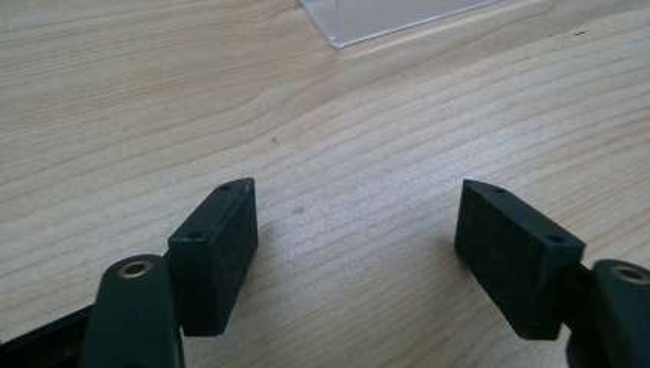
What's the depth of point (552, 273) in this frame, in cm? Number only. 7.8
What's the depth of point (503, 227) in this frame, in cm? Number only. 9.3
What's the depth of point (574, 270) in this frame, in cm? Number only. 7.8
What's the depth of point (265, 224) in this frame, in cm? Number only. 16.1
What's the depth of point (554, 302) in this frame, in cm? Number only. 8.1
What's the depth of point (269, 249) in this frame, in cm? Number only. 15.5
